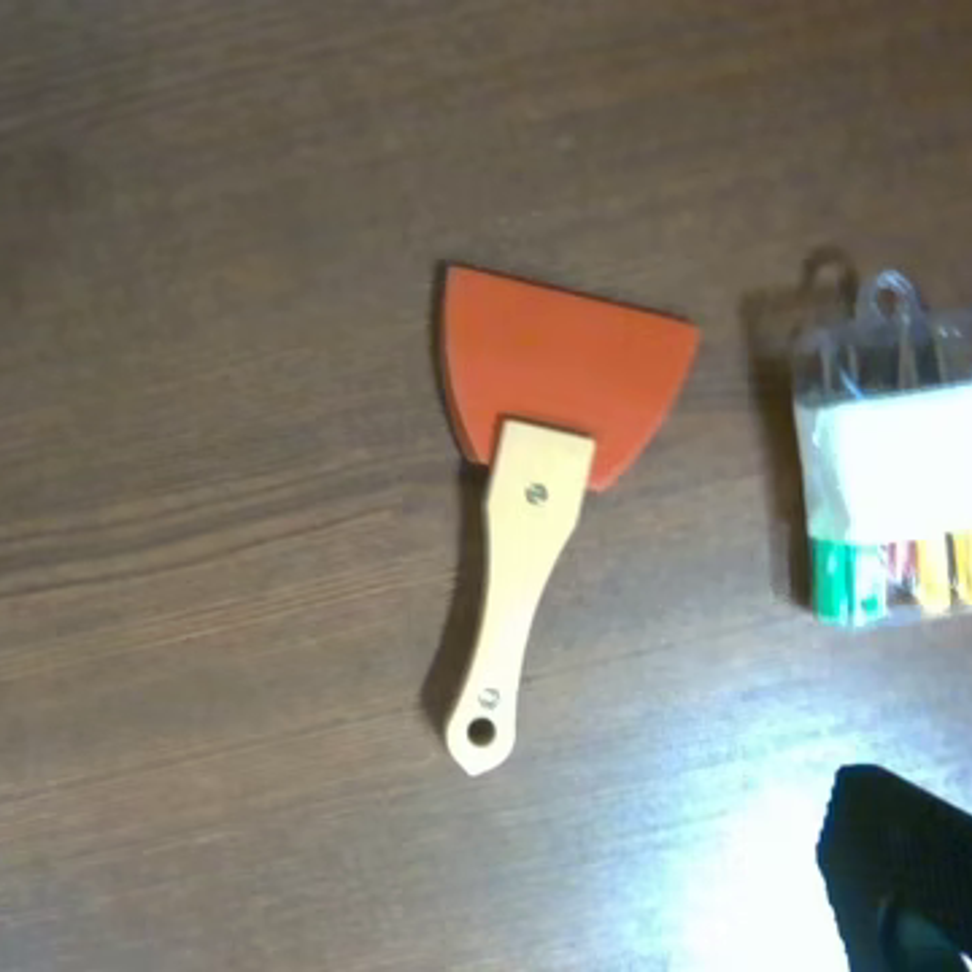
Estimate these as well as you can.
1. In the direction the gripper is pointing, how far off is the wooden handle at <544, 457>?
It's 8.8 inches.
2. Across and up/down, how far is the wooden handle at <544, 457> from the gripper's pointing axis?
It's 2.1 inches to the right and 2.1 inches down.
